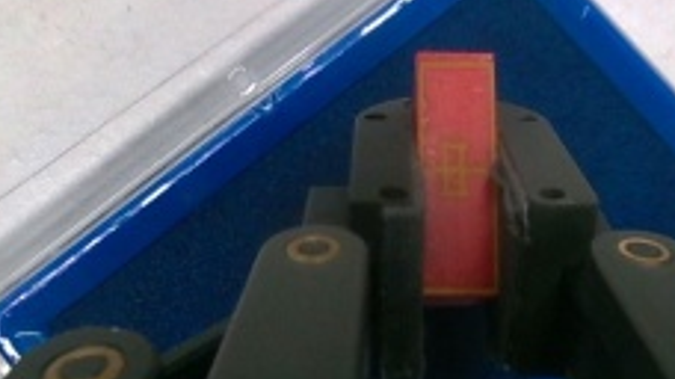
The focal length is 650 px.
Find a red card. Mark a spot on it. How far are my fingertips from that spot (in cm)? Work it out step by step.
Where the fingertips would meet: pixel (428, 188), depth ~ 10.8 cm
Red card: pixel (454, 75), depth ~ 10.2 cm
Forward = object depth - fingertip depth = 10.2 - 10.8 = -0.6 cm
Right of the fingertips ~ 0.4 cm
Down from the fingertips ~ -1.8 cm
Straight-line distance = sqrt(forward**2 + right**2 + down**2) = sqrt((-0.6)**2 + 0.4**2 + (-1.8)**2) = 1.9 cm
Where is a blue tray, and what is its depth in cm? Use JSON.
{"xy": [149, 276], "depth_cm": 12.1}
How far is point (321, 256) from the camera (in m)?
0.08
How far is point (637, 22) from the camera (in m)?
0.15
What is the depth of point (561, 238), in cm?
8.4
